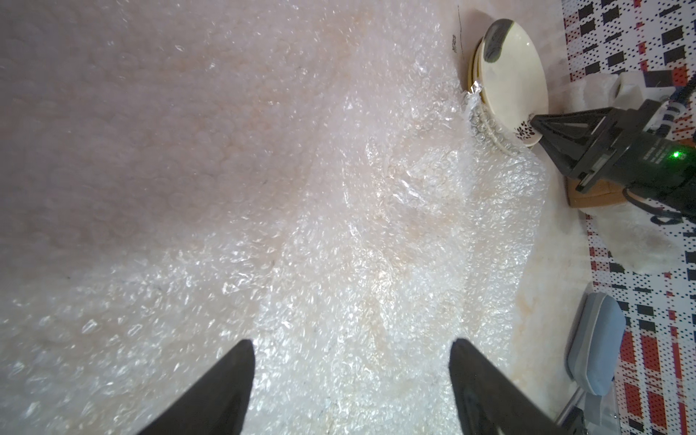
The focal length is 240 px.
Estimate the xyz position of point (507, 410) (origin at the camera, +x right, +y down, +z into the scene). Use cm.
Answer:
(4.0, 4.7, 6.3)

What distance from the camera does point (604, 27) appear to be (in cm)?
48.2

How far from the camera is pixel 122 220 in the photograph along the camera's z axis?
13.8cm

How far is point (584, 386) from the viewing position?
40.8cm

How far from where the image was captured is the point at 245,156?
171 mm

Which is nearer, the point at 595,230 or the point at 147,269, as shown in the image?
the point at 147,269

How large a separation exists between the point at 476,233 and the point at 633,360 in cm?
53.2

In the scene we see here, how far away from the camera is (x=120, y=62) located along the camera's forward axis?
5.54 inches

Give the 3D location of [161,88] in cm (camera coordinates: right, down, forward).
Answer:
(-11.7, -7.3, 15.0)

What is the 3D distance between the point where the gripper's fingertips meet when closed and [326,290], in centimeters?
10.8

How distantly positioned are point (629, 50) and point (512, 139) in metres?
0.390

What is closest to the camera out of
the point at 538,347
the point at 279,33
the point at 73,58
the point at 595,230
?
the point at 73,58

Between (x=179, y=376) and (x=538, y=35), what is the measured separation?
0.659 meters

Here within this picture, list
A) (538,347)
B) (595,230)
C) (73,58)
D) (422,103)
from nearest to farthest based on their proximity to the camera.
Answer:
1. (73,58)
2. (422,103)
3. (538,347)
4. (595,230)

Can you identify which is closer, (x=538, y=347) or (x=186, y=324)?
(x=186, y=324)

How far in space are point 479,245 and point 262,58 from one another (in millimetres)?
300

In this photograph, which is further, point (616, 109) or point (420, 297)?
point (616, 109)

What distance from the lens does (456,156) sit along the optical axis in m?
0.294

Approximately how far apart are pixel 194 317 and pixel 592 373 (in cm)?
58.4

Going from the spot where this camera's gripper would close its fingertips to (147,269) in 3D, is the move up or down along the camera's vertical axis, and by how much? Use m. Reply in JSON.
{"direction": "up", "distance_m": 0.021}

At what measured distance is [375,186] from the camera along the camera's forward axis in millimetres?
230

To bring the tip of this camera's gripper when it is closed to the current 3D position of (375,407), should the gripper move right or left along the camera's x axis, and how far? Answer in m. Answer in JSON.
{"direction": "right", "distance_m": 0.022}

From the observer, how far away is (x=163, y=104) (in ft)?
0.492

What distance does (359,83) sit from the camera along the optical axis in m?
0.226

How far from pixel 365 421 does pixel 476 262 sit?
0.205 metres

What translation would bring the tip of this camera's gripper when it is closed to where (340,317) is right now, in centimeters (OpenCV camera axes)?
(-0.8, 3.1, 11.1)

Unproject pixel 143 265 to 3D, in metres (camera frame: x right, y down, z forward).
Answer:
(-0.121, 0.027, 0.142)
